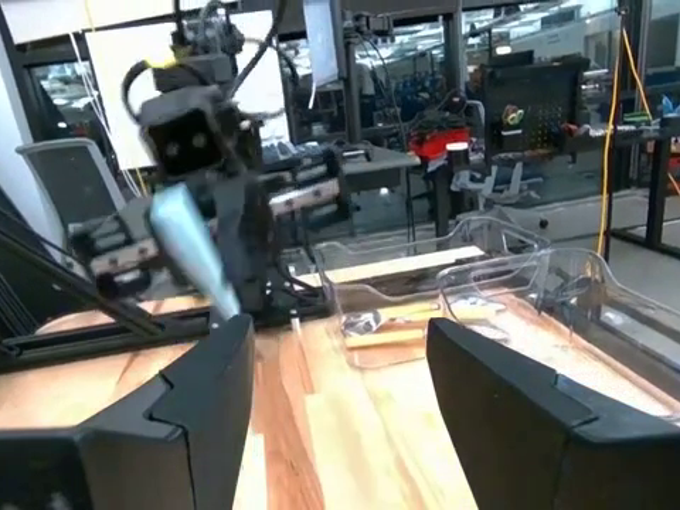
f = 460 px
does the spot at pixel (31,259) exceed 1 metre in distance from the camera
No
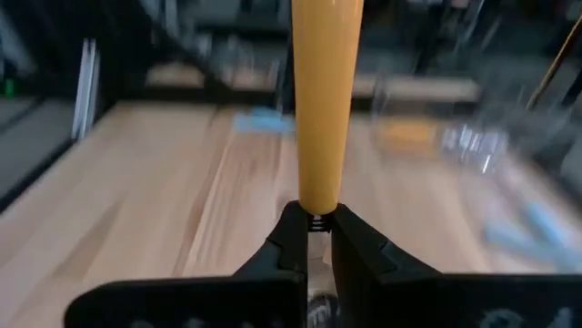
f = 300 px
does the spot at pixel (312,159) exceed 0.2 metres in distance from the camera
No
